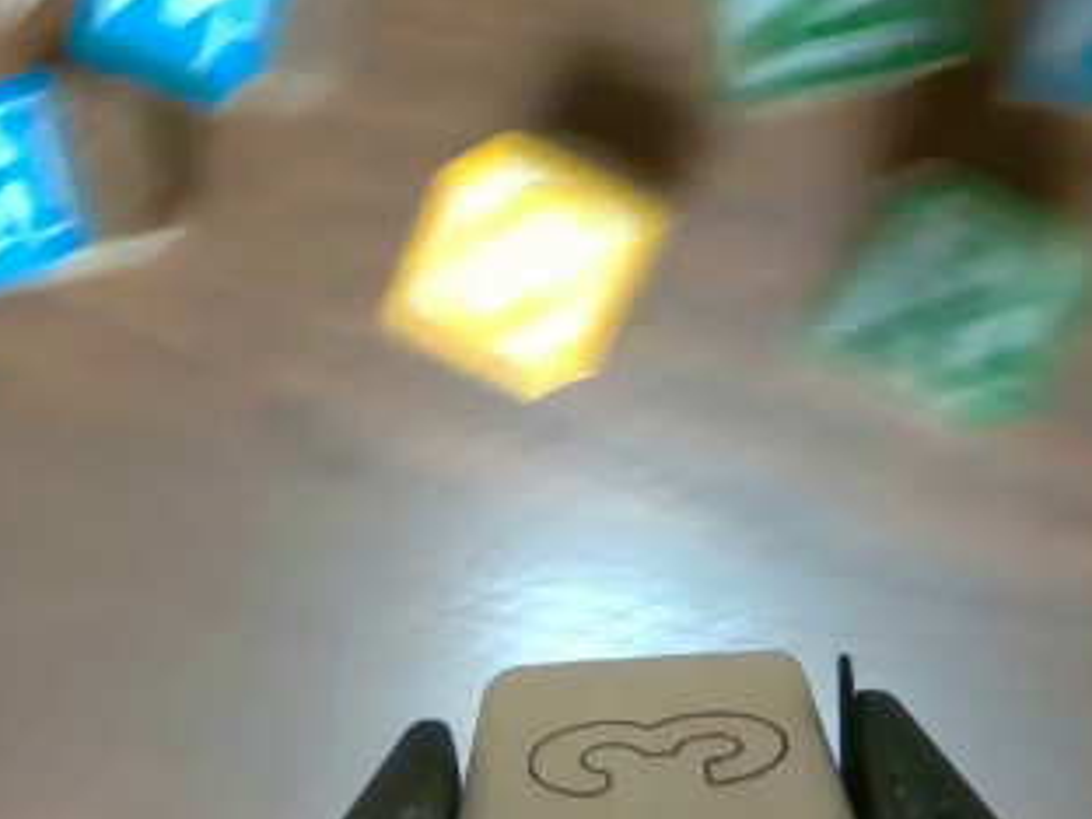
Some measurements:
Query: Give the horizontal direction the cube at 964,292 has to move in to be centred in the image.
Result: left
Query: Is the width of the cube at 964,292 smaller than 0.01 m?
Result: nope
